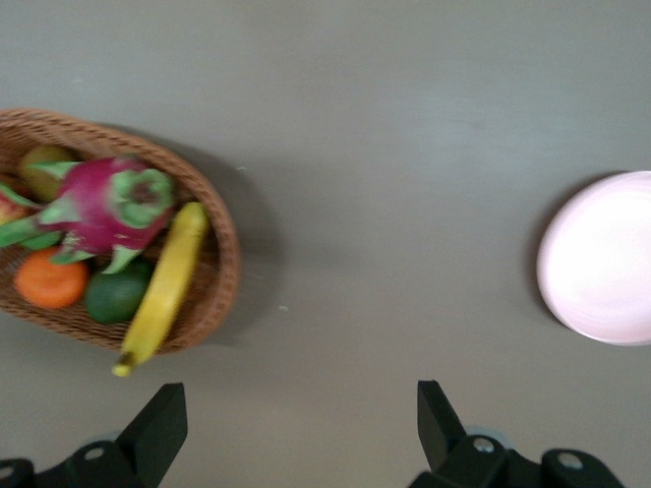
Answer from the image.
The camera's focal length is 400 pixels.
(1) Ignoring the half of the frame that the pink plate at (595, 248) is in, which half remains to look at, right or left?
Solution: left
(2) Someone sharing the camera's viewpoint is told to glance toward the green fruit at (114, 295). With 12 o'clock straight ahead, should they glance nearer 3 o'clock or 9 o'clock?
Solution: 9 o'clock
(3) If the image centre were the origin and the x-axis pointed right, would the pink plate at (595, 248)'s x value be negative or positive?
Solution: positive
(4) Measuring x from the photo's centre, increasing to the right, is the dragon fruit at (114, 203)'s horizontal error positive or negative?
Solution: negative
(5) If the green fruit at (114, 295) were slid sideways to the farther side edge of the photo, which edge would it reach, left or right?
Solution: right
